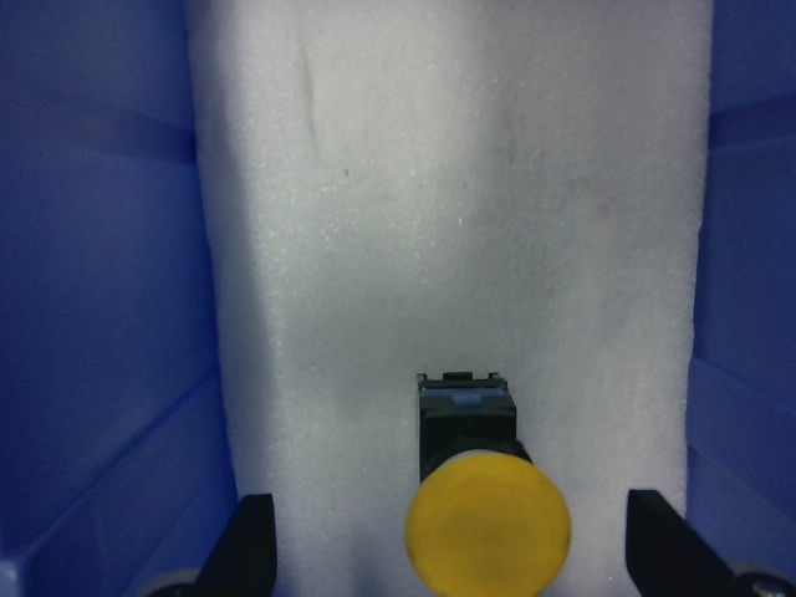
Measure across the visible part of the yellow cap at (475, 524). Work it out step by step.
Real size ≈ 3.8 cm
Edge pixels: (406, 524), (570, 524)
Size in pixels = 570 - 406 = 164 px
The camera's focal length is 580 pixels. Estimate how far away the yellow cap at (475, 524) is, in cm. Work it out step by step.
Depth = focal length · real size / size in pixels = 580 · 3.8 / 164 = 13.4 cm
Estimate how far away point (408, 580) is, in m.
0.21
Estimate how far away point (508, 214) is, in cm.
19.5
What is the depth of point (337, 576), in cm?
21.4
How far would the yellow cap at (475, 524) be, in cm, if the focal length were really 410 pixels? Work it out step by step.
Depth = focal length · real size / size in pixels = 410 · 3.8 / 164 = 9.5 cm
